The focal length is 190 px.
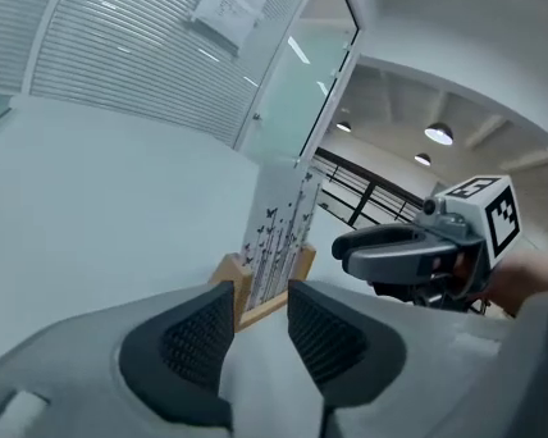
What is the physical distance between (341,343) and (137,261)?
185 mm

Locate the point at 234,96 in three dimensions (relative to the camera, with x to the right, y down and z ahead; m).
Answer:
(-0.220, -0.682, 0.935)

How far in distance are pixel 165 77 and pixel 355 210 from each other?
1920 mm

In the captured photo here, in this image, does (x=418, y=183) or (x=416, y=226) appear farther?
(x=418, y=183)

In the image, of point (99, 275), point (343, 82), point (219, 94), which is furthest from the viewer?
point (343, 82)

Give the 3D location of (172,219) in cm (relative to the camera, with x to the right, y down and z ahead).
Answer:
(-13.8, 0.4, 24.6)

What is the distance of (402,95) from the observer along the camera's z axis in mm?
3341

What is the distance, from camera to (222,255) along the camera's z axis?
0.239m

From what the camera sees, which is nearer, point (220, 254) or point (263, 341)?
point (263, 341)

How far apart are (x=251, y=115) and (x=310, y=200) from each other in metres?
1.137

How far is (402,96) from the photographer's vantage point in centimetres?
336.9

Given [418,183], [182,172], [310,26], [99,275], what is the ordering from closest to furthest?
[99,275] → [182,172] → [310,26] → [418,183]

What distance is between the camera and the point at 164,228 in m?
0.225

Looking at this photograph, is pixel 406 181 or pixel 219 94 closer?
pixel 219 94

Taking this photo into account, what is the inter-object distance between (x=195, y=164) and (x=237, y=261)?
401mm

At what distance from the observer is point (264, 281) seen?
6.43 inches

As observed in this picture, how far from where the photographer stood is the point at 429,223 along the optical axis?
18.7 centimetres

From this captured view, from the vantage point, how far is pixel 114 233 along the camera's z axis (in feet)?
0.577

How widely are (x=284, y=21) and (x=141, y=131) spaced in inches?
42.63

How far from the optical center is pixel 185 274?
0.186 m

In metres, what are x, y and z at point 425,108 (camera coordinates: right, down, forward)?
(3.480, -2.367, 3.268)

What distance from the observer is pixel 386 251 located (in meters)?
0.154

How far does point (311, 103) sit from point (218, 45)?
1.273 meters
